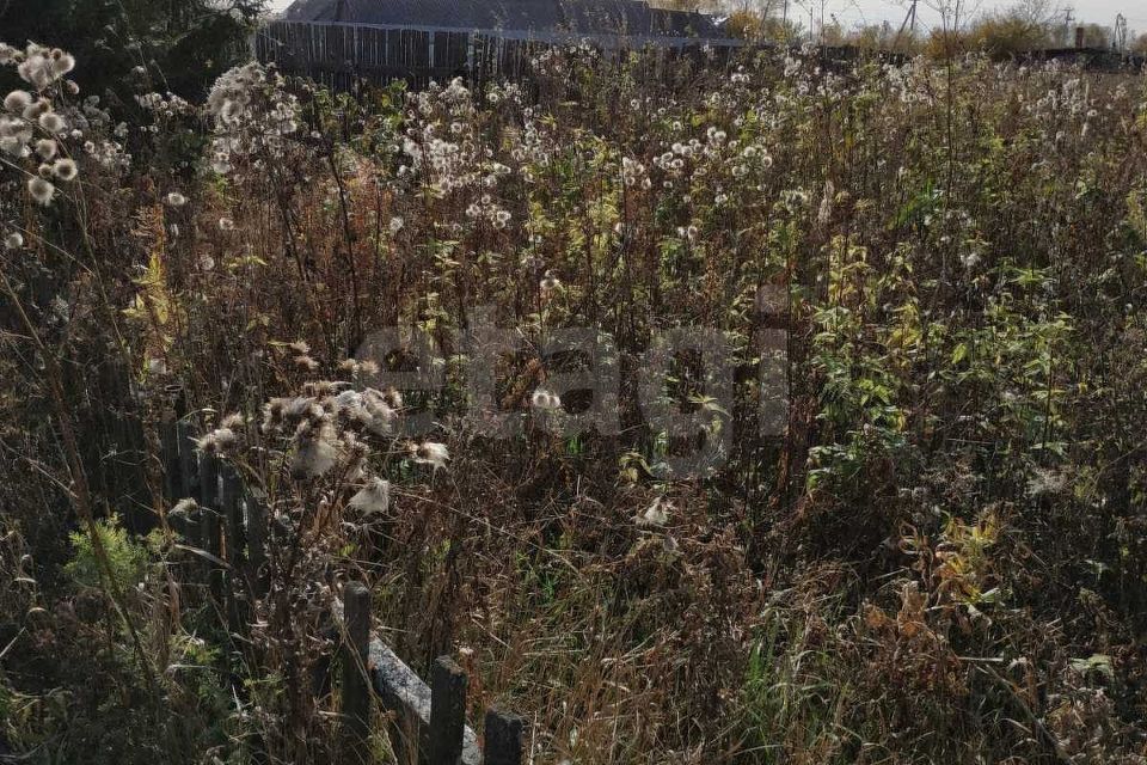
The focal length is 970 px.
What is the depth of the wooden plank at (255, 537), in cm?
221.5
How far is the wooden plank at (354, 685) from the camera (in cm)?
193.2
